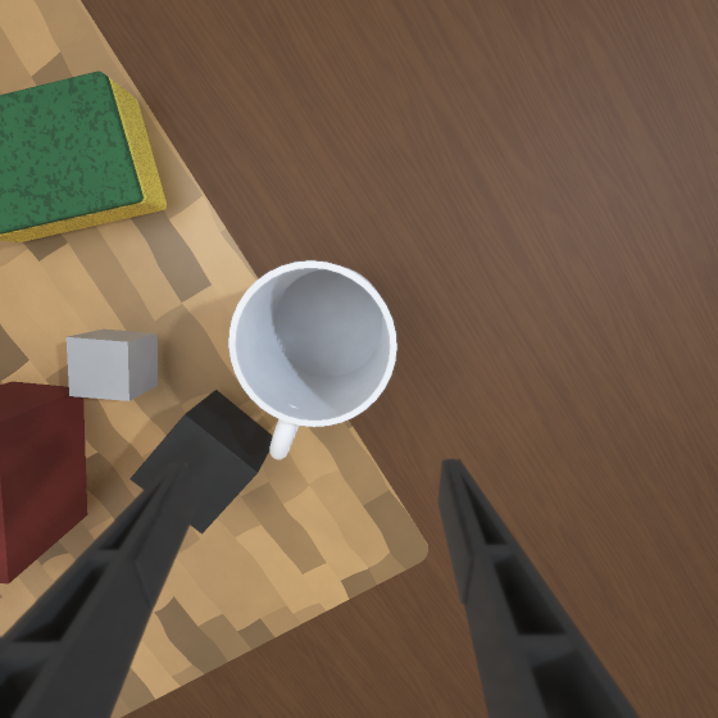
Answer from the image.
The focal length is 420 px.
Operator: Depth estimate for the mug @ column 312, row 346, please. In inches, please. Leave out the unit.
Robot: 11.3
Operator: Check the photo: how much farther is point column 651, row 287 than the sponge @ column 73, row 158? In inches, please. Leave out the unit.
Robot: 1.8
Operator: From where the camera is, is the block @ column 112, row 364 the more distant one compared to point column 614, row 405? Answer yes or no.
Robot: No.
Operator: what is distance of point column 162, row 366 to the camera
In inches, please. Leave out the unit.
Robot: 11.6
